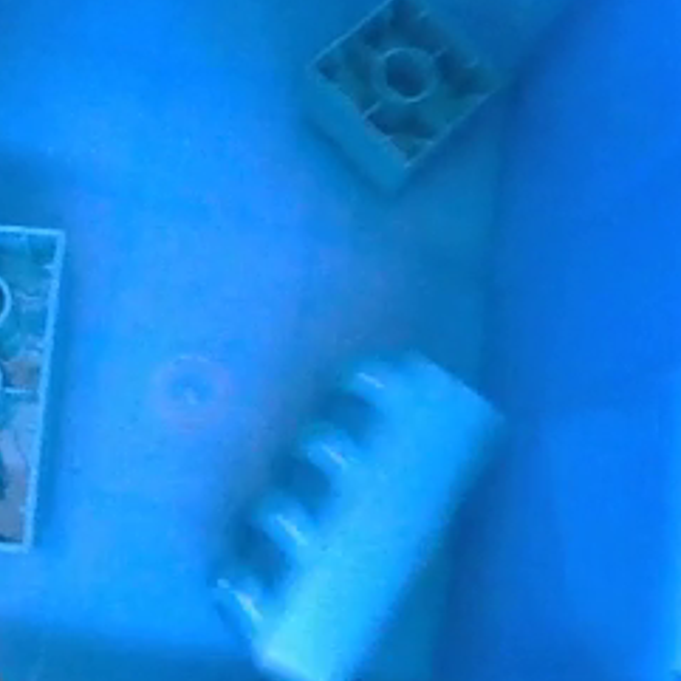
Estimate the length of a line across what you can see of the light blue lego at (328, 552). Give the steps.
Actual size ≈ 6.8 cm
Endpoints: (258, 667), (441, 368)
Size in pixels = √((441 − 258)² + (667 − 368)²) = 351 px
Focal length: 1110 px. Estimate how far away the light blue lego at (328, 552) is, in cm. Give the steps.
Distance = focal length × actual size / size in pixels = 1110 × 6.8 / 351 = 21.5 cm
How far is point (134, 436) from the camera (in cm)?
24.0
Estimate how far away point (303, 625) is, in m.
0.21
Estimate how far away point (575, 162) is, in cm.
21.3
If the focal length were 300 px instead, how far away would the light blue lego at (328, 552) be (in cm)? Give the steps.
Distance = focal length × actual size / size in pixels = 300 × 6.8 / 351 = 5.8 cm
